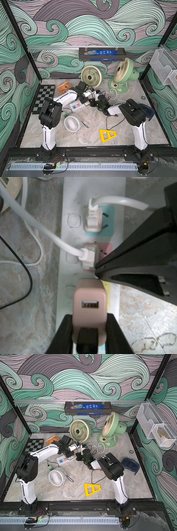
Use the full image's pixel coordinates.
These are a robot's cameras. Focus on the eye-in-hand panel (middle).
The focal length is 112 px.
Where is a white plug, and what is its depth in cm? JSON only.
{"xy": [90, 256], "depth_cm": 11.5}
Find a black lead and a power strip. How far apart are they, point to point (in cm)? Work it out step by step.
Black lead: pixel (87, 341), depth ≈ 6.6 cm
Power strip: pixel (93, 183), depth ≈ 13.4 cm
Difference across the image ≈ 12.8 cm
Depth difference = 13.4 - 6.6 = 6.8 cm
Straight-line distance = √(difference across the image² + depth difference²) = √(12.8² + 6.8²) = 14.5 cm
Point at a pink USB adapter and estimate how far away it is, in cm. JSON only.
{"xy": [90, 297], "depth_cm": 8.0}
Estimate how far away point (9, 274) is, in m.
0.186
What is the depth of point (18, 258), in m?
0.179
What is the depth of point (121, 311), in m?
0.158
